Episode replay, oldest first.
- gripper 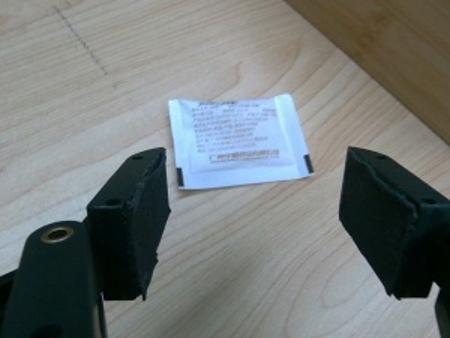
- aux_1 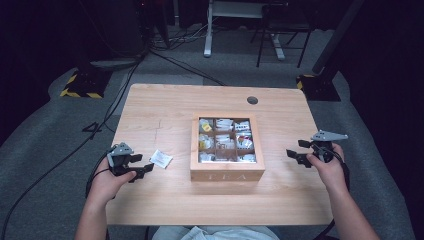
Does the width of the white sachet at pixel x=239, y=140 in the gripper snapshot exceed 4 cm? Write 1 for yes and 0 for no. 1
